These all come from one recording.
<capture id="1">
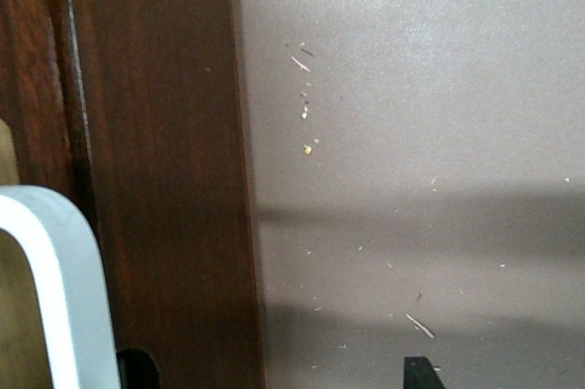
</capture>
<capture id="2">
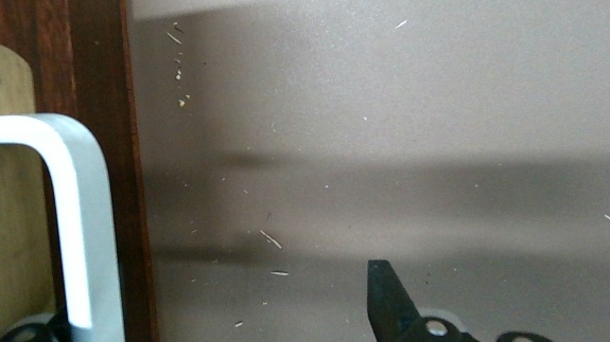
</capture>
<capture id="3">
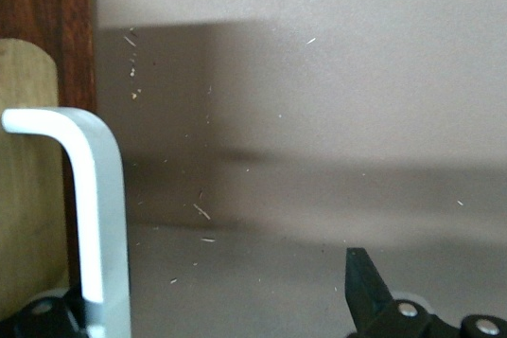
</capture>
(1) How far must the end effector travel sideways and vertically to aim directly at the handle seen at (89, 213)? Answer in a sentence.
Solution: Move 0.040 m left and 0.041 m up.
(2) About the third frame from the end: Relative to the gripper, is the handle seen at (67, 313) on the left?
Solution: yes
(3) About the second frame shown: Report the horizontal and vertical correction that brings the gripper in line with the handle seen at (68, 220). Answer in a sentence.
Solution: Shift 0.042 m left and 0.041 m up.
